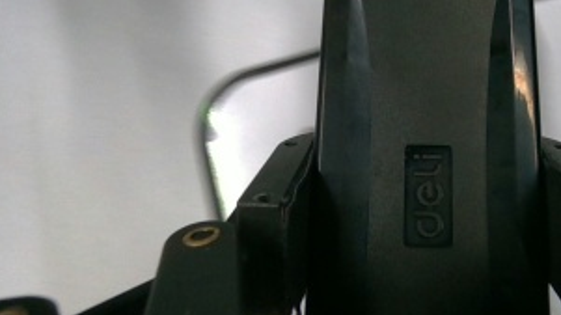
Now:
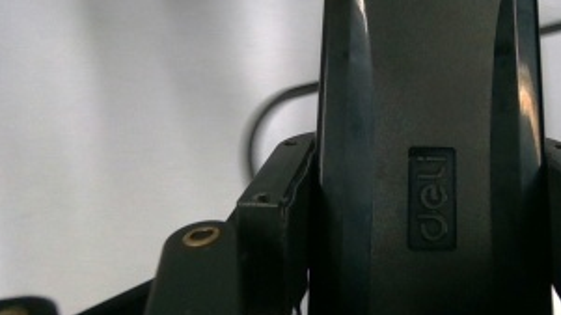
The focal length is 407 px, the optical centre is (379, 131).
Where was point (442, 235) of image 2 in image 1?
moved
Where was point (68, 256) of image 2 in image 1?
[34, 237]
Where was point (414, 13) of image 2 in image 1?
moved
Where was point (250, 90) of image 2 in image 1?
[211, 76]
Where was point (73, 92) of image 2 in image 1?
[44, 82]
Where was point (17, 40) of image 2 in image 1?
out of view
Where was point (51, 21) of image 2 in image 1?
[24, 17]
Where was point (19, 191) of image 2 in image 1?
out of view
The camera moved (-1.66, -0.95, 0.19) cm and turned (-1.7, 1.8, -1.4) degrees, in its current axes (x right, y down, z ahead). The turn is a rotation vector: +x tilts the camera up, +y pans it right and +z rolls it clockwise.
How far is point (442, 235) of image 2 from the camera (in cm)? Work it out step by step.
Same point in image 1: it moved, so can't triangulate
Depth by eye ~ 7.5 cm
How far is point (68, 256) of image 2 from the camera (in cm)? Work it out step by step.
Same point in image 1: (34, 237)
Lens distortion: small
Corrected for the turn = (34, 237) rotated by (1.7, -1.8, 1.4) degrees = (12, 218)
Shift in x = 12 - 68 = -56 px
Pixels from centre = 12 - 379 = -367 px
Depth = (focal length * move right - pixels from centre * move ahead) / shift = (407 * (-1.66) - (-367) * 0.19) / (-56) = (-675.62 - (-69.73)) / (-56) = -605.89 / (-56) = 10.8 cm
